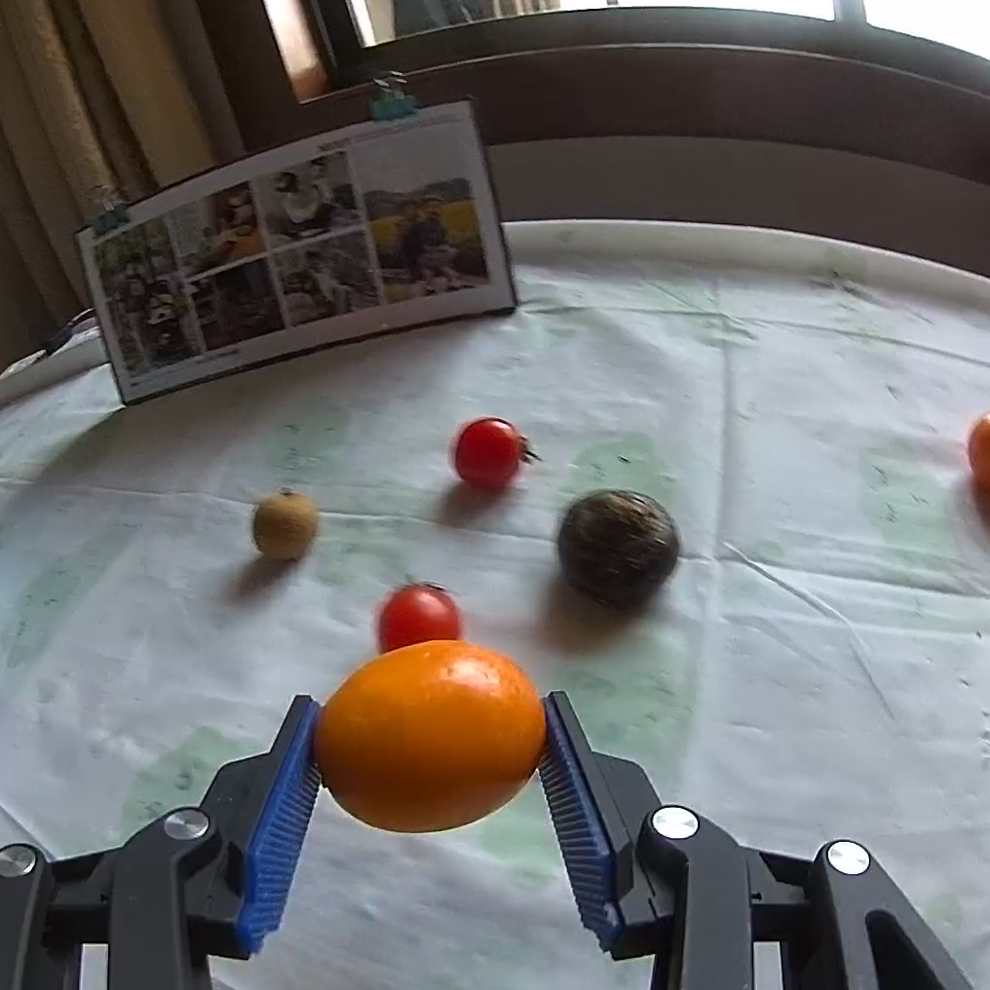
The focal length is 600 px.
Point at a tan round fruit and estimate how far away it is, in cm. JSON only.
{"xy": [285, 523], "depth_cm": 22.3}
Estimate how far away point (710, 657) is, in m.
0.162
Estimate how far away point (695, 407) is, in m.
0.242
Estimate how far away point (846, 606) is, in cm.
15.8
